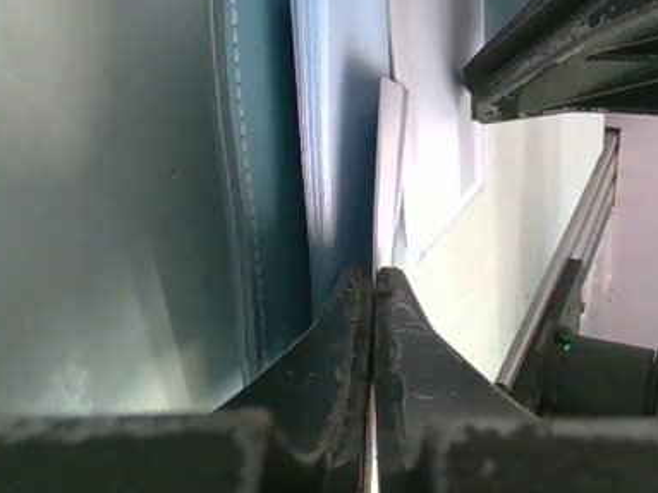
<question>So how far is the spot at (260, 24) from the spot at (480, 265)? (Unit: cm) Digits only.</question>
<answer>22.3</answer>
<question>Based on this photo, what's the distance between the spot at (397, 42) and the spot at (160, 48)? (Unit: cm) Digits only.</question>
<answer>6.7</answer>
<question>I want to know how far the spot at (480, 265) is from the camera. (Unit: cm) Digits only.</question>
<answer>32.7</answer>
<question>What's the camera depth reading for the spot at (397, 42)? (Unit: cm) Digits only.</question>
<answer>17.3</answer>
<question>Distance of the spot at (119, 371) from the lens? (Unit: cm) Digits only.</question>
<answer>13.1</answer>
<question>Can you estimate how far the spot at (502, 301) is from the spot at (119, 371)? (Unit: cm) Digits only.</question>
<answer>26.9</answer>
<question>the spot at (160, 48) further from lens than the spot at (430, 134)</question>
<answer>nope</answer>
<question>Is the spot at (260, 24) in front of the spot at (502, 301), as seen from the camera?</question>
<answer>yep</answer>
